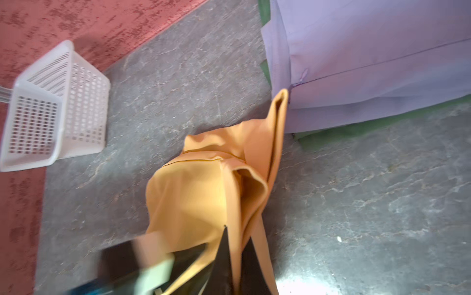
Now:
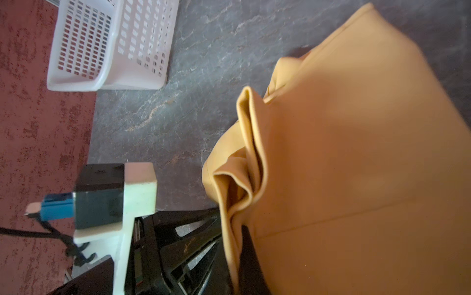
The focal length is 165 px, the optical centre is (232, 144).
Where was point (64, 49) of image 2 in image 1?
[14, 136]
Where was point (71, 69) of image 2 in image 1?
[22, 150]
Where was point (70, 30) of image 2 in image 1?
[20, 121]
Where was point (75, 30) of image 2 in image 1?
[24, 119]
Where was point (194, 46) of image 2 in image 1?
[121, 120]
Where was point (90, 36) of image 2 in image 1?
[39, 121]
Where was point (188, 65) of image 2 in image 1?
[118, 133]
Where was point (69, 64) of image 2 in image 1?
[20, 147]
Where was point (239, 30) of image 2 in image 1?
[144, 110]
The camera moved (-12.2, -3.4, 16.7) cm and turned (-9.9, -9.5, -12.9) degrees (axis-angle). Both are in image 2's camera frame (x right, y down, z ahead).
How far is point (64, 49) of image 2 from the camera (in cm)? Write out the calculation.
Match in image 1: (14, 136)
Lens distortion: small, but non-square pixels can throw off triangulation
Depth by eye ≈ 38.9 cm
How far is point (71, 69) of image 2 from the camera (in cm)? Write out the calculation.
Match in image 1: (22, 150)
Lens distortion: small, but non-square pixels can throw off triangulation
Depth by eye ≈ 40.2 cm
